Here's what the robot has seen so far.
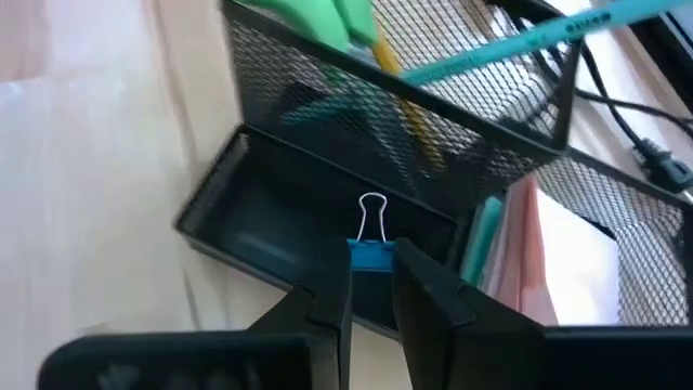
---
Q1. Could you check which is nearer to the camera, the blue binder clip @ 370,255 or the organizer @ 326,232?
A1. The blue binder clip, it seems.

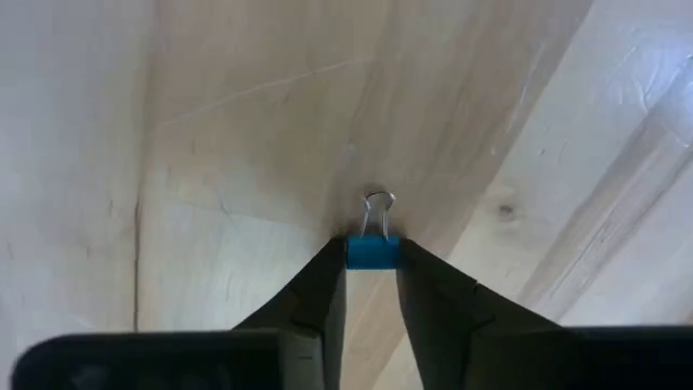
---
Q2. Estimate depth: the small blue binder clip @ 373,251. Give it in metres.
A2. Roughly 0.101 m from the viewpoint.

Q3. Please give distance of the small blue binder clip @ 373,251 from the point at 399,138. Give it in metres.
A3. I'd say 0.033 m.

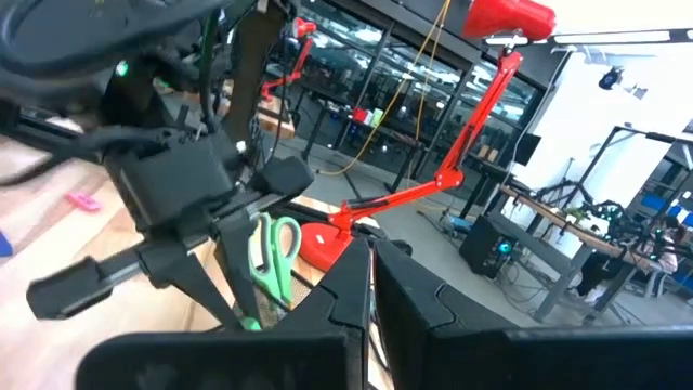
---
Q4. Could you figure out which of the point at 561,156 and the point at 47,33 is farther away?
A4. The point at 561,156 sits farther back.

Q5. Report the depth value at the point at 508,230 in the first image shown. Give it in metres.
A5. 0.167 m or so.

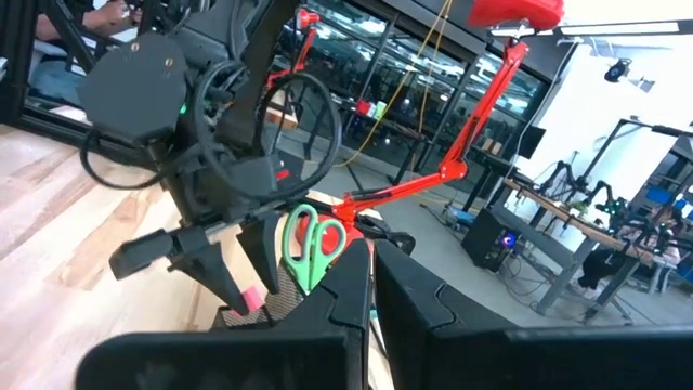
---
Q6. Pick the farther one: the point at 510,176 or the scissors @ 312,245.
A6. It's the point at 510,176.

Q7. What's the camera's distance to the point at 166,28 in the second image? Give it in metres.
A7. 0.073 m, roughly.

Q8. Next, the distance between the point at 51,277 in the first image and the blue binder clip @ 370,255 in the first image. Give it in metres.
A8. It comes to 0.142 m.

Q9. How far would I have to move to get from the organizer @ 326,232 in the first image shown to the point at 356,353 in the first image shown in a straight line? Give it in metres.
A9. They're about 0.057 m apart.

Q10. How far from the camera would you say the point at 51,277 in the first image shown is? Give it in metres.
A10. It's roughly 0.149 m from the lens.

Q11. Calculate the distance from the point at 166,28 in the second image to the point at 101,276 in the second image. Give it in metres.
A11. It comes to 0.078 m.

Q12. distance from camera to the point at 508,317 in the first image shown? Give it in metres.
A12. 0.063 m, roughly.

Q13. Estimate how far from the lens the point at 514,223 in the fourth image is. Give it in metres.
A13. Roughly 3.428 m from the viewpoint.

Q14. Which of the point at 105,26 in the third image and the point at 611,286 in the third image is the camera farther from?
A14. The point at 611,286 in the third image is further.

